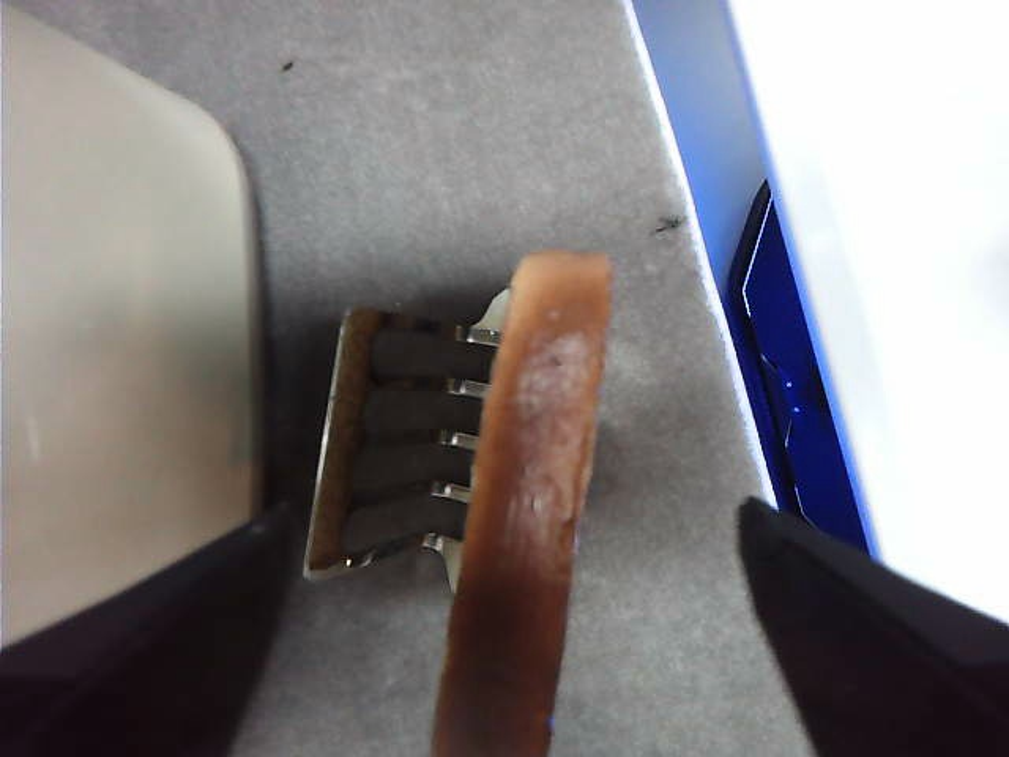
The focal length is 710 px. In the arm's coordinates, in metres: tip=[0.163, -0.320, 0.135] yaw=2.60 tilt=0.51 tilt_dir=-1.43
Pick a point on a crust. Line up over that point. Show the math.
Crust: pixel (528, 505)
Spot straight below the gripper: (522, 551)
Error right in the picture ≈ 0.008 m
Error up in the picture ≈ 0.010 m
Picture right, in the arm's axes = (cos(yaw), sin(yaw)) = (cos(2.60), sin(2.60)) = (-0.857, 0.516)
Picture up, in the arm's axes = (-sin(yaw), cos(yaw)) = (-0.516, -0.857)
Move = error right · picture right + error up · picture up = 0.008 · (-0.857, 0.516) + 0.010 · (-0.516, -0.857) = (-0.012, -0.004) m
Target = tip + move = (0.163, -0.320) + (-0.012, -0.004) = (0.151, -0.324) m
Length of the move = √((-0.012)² + (-0.004)²) = 0.013 m
Lined up already (within 0.02 m)? 0.013 < 0.02, so yes
